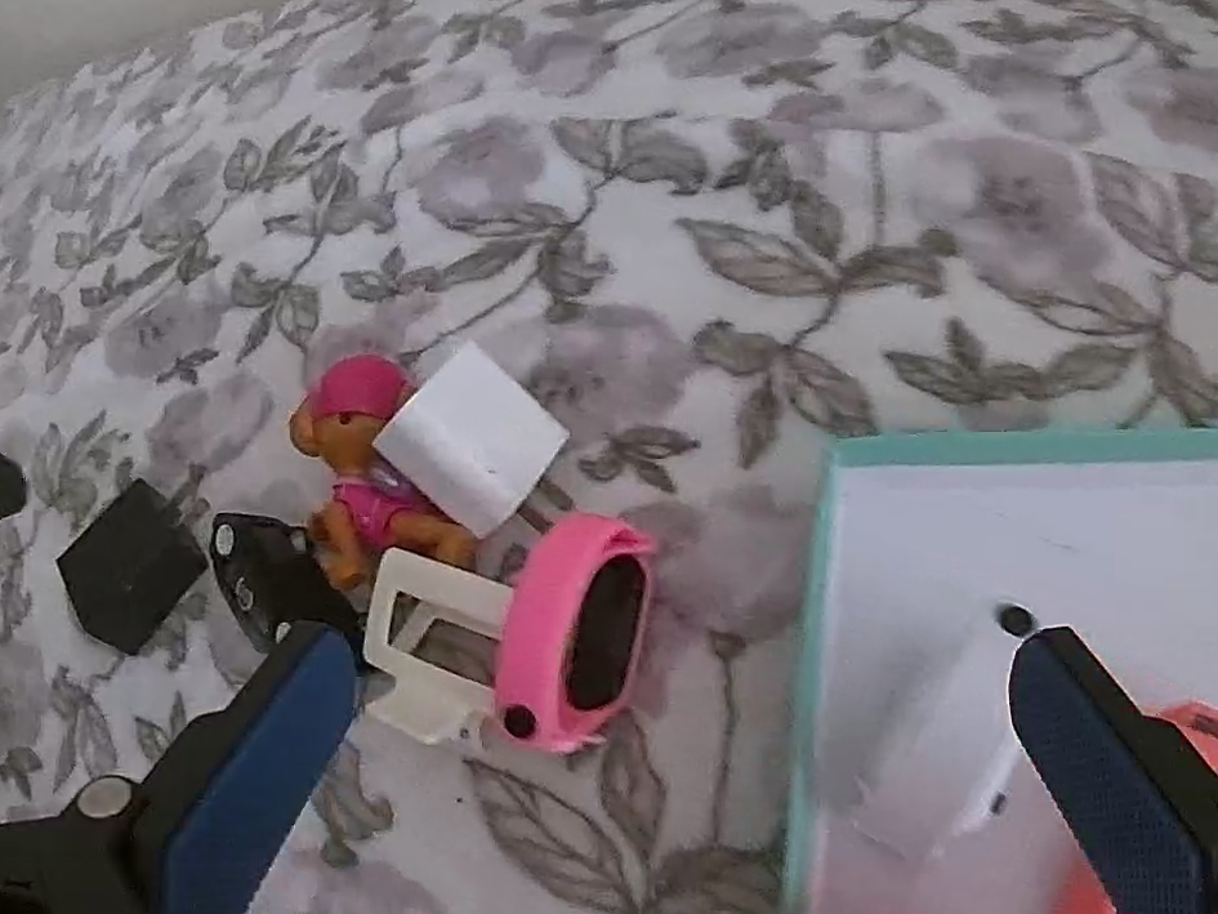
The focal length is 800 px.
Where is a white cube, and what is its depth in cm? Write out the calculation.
Pixel: (476, 454)
Edges: (417, 389), (531, 494)
Apparent size = sqrt((531 - 417)**2 + (494 - 389)**2) = 155 px
Real size ~ 4.2 cm
Depth = focal length * real size / apparent size = 800 * 4.2 / 155 = 21.7 cm
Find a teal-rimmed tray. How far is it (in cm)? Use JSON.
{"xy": [810, 727], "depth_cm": 16.6}
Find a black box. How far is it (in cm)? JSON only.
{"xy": [130, 560], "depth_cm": 22.6}
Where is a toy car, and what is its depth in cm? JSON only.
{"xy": [263, 573], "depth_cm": 21.0}
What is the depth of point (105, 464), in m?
0.282
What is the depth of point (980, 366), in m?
0.232
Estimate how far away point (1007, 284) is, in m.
0.245
